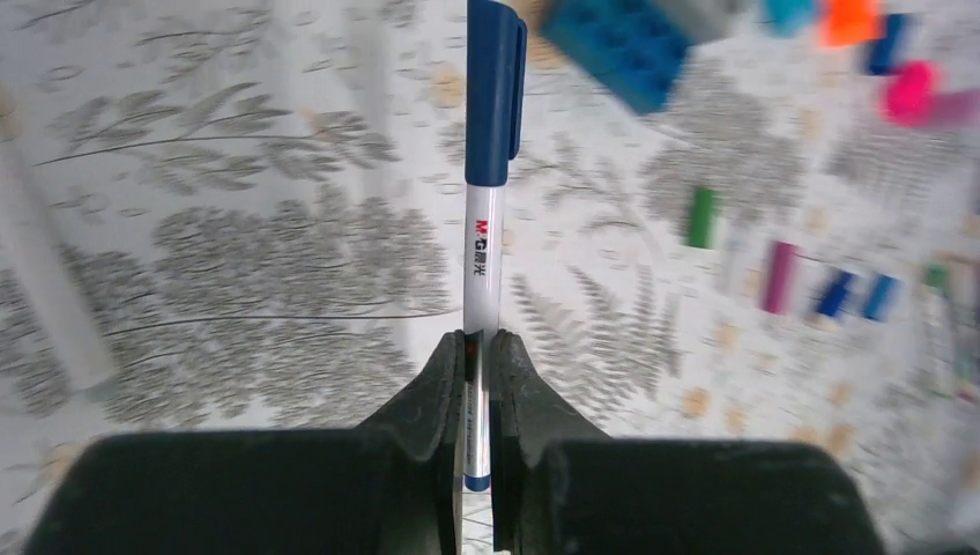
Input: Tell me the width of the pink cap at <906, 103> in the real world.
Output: 2.8 cm
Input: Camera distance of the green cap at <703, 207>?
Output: 25.6 cm
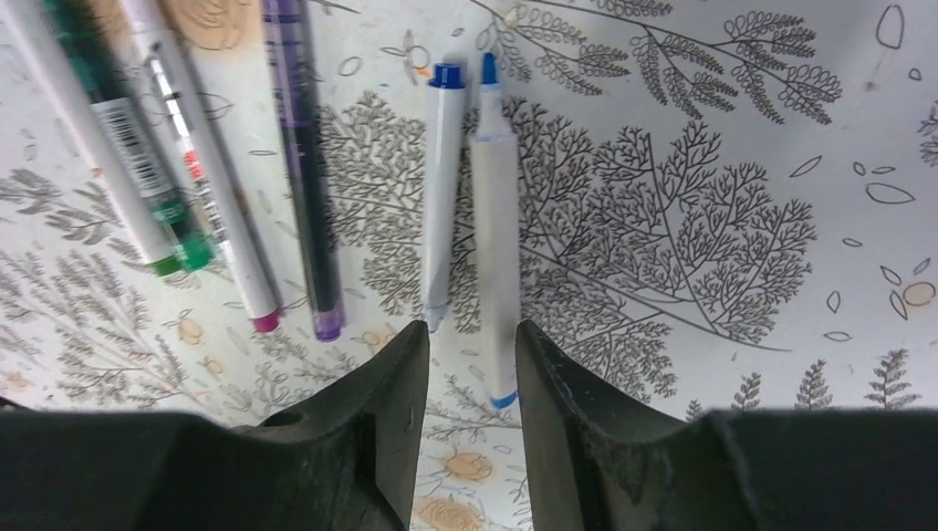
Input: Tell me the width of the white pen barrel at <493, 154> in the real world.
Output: 1.3 cm
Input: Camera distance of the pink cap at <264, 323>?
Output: 17.3 cm
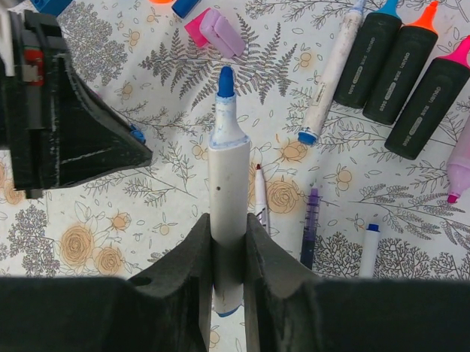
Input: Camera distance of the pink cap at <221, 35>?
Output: 27.4 cm
